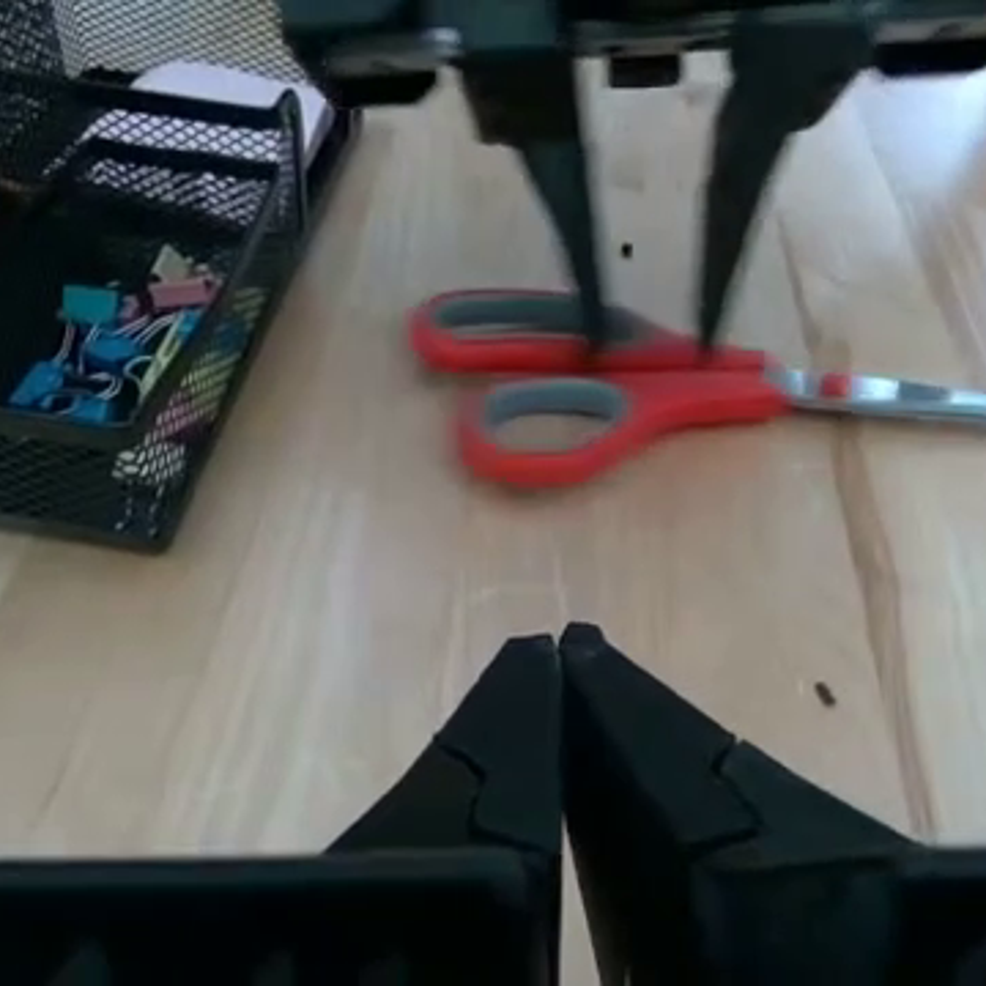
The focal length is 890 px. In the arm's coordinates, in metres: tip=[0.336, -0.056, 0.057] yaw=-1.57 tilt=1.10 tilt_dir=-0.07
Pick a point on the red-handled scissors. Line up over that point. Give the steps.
Red-handled scissors: at (680, 412)
Going straight down, the gripper lands at: (470, 868)
Gap right in the image ~ 0.056 m
Gap up in the image ~ 0.119 m
Image right, in the arm's axes = (cos(yaw), sin(yaw)) = (cos(-1.57), sin(-1.57)) = (0.001, -1.000)
Image up, in the arm's axes = (-sin(yaw), cos(yaw)) = (1.000, 0.001)
Move = gap right * image right + gap up * image up = 0.056 * (0.001, -1.000) + 0.119 * (1.000, 0.001) = (0.119, -0.056) m
Target = tip + move = (0.336, -0.056) + (0.119, -0.056) = (0.455, -0.112) m
Distance to move = sqrt(0.119**2 + (-0.056)**2) = 0.132 m
Lined up before moving (within 0.02 m)? 0.132 >= 0.02, so no
